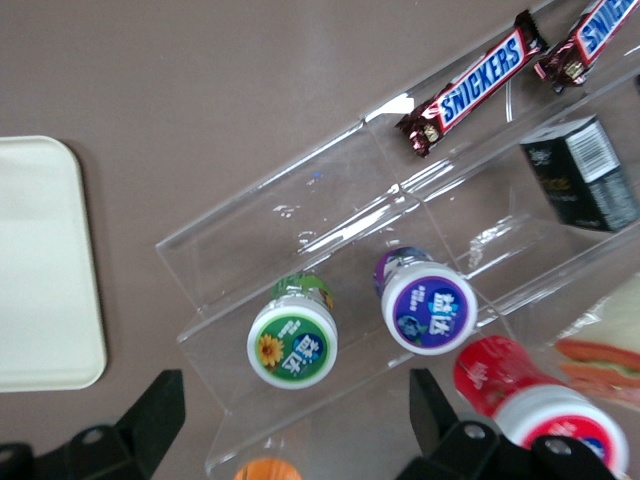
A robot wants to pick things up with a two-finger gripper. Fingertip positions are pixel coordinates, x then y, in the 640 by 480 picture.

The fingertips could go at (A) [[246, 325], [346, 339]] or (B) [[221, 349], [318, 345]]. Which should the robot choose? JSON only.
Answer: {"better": "A", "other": "finger_hits_object"}

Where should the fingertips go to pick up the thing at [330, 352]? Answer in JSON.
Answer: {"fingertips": [[241, 317], [350, 343]]}

